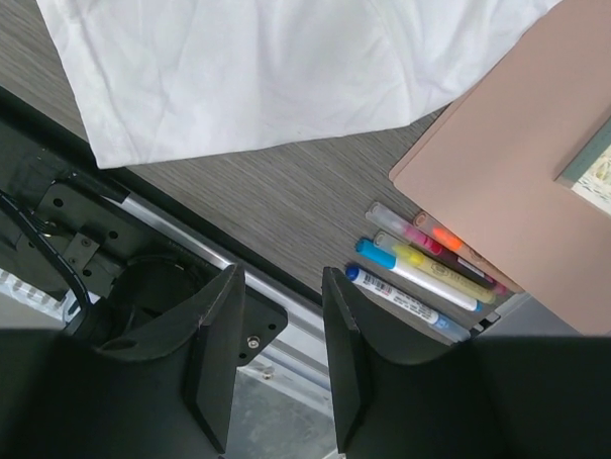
**Laying a cloth over one half of the frame, left or right, which half leaves the book seen at [587, 175] covered?**
right

**Suppose the image is mirrored so that its top and bottom trade places. Is the book seen at [587, 175] then on the right or left side?**
right

**If the white cloth seen at [183, 70] were pushed directly away from the centre of the photo, which way would it move in the image, left or right?**
left

